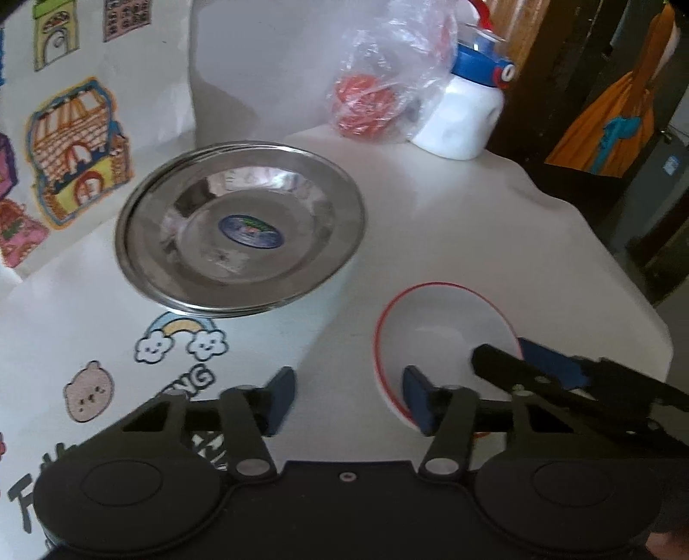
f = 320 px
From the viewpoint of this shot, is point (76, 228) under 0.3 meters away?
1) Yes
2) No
1) Yes
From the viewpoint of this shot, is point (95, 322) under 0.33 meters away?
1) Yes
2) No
1) Yes
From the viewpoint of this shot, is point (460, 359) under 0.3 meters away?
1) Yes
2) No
1) Yes
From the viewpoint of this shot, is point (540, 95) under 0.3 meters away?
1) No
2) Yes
1) No
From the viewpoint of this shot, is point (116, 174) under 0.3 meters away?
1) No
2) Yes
2) Yes
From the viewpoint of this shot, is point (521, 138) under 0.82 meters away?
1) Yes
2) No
1) Yes
